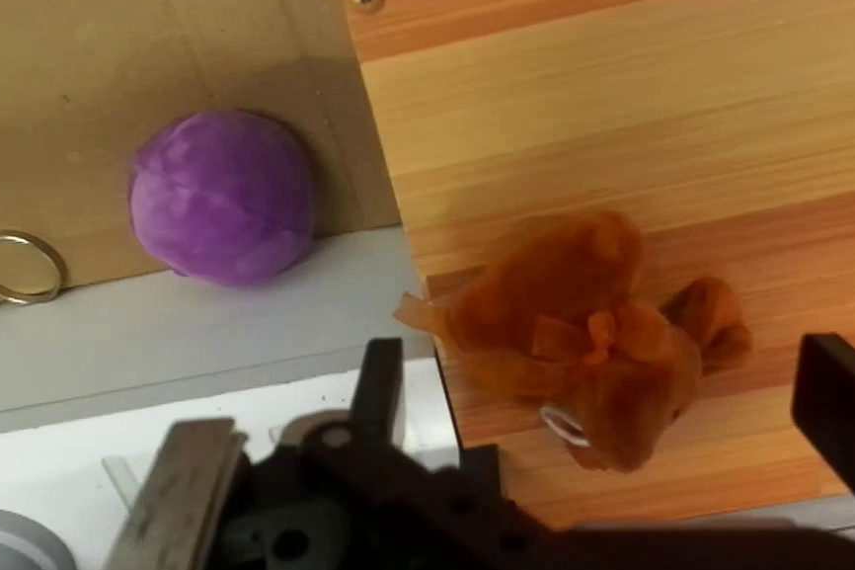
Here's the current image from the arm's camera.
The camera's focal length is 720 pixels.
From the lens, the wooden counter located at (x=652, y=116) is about 18 cm away.
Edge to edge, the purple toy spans 6 cm.
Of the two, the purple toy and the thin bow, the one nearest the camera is the thin bow.
